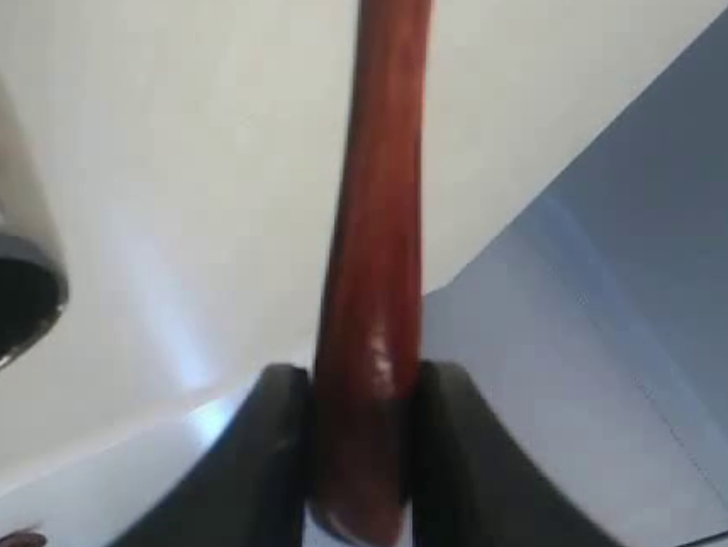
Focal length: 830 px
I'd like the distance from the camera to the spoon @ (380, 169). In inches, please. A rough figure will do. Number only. 4
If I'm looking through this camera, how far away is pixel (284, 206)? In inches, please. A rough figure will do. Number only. 16
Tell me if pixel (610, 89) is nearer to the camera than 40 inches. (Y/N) Y.
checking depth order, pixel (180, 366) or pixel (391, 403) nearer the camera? pixel (391, 403)
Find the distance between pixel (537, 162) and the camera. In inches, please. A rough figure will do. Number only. 22
